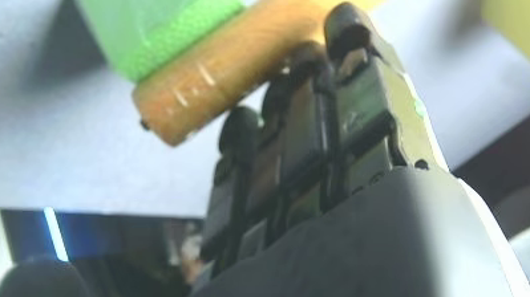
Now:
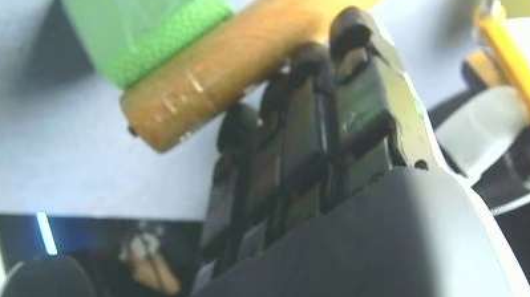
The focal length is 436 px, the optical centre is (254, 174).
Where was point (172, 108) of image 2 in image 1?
[183, 101]
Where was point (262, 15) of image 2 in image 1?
[274, 8]
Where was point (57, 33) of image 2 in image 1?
[70, 27]
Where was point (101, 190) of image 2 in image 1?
[110, 186]
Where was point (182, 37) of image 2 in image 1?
[194, 31]
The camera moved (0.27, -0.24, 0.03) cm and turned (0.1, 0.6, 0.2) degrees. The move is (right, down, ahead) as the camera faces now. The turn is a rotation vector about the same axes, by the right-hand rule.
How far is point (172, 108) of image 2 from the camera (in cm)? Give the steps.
Same point in image 1: (183, 101)
Lens distortion: small
Without the rotation = (183, 101) rotated by (-0.1, -0.6, -0.2) degrees = (178, 102)
Parallax in x = 178 - 172 = 6 px, too small to triangulate
Depth by eye ≈ 17.6 cm
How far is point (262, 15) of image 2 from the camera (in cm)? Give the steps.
Same point in image 1: (274, 8)
Lens distortion: small
Without the rotation = (274, 8) rotated by (-0.1, -0.6, -0.2) degrees = (269, 9)
Parallax in x = 269 - 262 = 7 px, too small to triangulate
Depth by eye ≈ 17.1 cm
